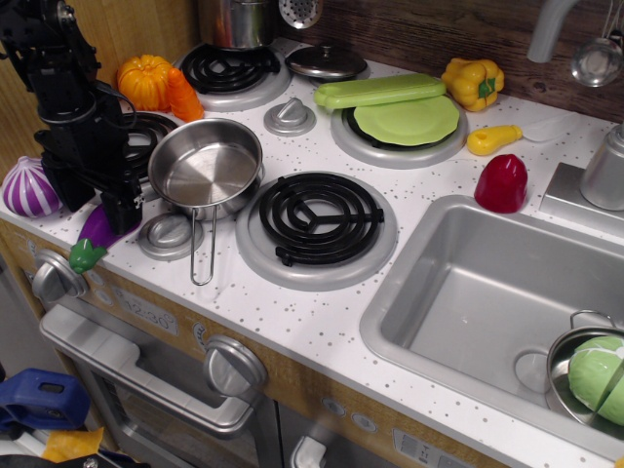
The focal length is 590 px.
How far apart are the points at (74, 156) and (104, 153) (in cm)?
2.2
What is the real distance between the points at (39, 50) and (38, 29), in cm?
6.6
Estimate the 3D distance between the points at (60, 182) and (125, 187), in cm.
7.0
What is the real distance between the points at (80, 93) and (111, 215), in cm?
9.9
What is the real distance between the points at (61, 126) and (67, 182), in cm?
8.8
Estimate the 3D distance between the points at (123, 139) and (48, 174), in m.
0.070
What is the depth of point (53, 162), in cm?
46.8
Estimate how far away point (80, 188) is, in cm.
49.9
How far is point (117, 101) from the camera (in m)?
0.440
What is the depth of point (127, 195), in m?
0.446
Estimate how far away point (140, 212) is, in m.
0.481
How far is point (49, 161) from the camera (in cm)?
46.7
